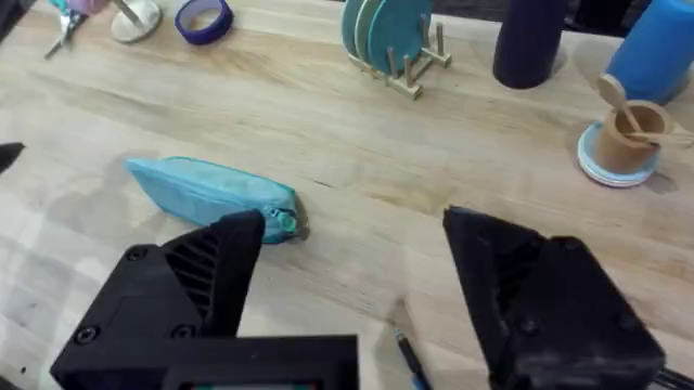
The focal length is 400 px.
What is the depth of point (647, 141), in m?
0.382
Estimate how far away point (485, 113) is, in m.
0.520
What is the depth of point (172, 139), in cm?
61.5
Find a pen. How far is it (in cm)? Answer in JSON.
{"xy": [418, 374], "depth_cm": 40.7}
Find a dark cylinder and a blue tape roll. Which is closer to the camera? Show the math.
Dark cylinder: pixel (528, 38), depth ≈ 45.6 cm
Blue tape roll: pixel (198, 37), depth ≈ 67.0 cm
Depths: 45.6 < 67.0
Closer: dark cylinder
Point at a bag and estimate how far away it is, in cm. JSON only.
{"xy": [201, 190], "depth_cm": 45.3}
